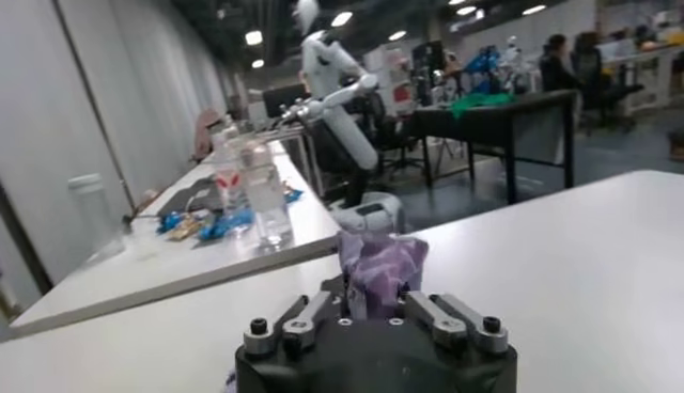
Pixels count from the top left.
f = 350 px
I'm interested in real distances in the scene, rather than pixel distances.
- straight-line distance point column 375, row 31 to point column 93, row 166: 552 cm.
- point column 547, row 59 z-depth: 430 cm.
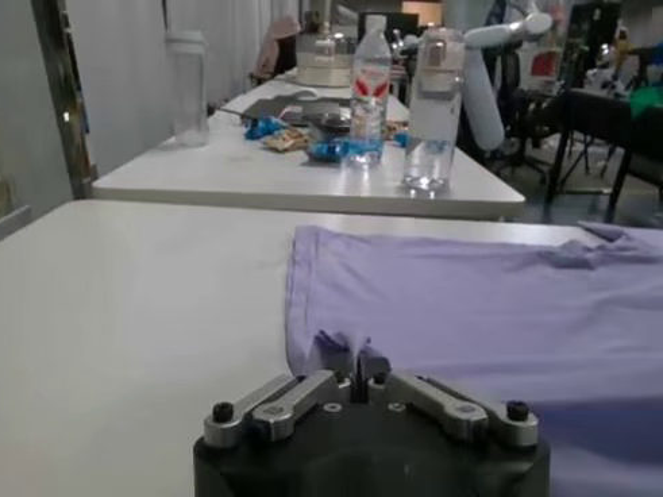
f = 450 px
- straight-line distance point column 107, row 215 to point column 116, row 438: 33 cm.
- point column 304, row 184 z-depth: 63 cm.
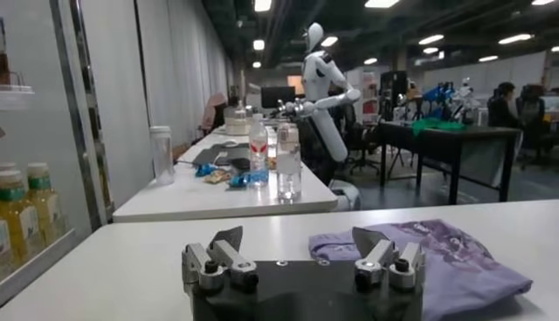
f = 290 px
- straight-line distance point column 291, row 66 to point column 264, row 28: 113 cm.
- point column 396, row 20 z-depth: 654 cm.
